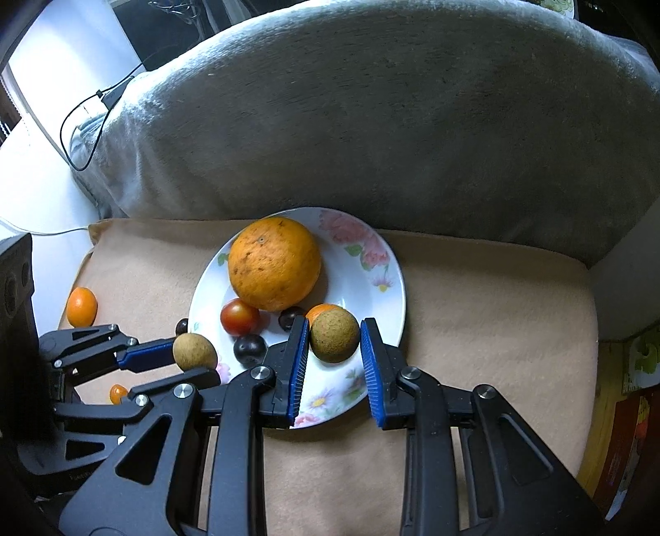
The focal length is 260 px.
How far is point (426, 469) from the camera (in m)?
0.04
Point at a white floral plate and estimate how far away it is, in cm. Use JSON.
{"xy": [361, 278], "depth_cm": 19.0}
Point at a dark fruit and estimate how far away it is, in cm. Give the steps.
Pixel: (285, 320)
Edges: (280, 327), (299, 306)
Size in pixels = √((299 - 280)² + (327 - 306)²) = 28 px
Physical size ≈ 2.0 cm
Distance = focal length × physical size / size in pixels = 260 × 2.0 / 28 = 18.6 cm
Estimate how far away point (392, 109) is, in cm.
11.6
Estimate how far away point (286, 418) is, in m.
0.07
